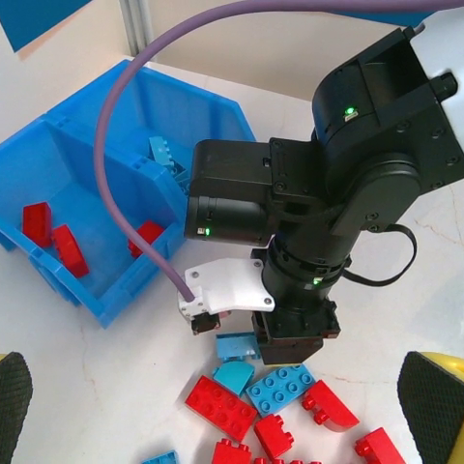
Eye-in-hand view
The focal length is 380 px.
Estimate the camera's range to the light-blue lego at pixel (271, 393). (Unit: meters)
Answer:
0.365 metres.
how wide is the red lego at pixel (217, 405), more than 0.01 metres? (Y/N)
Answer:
Y.
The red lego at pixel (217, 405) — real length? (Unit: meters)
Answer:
0.063 metres.
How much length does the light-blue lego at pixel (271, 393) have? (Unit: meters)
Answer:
0.062 metres.
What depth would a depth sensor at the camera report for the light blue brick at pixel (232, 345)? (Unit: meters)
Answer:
0.384 metres.
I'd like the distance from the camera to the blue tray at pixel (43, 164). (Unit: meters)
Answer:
0.518 metres.
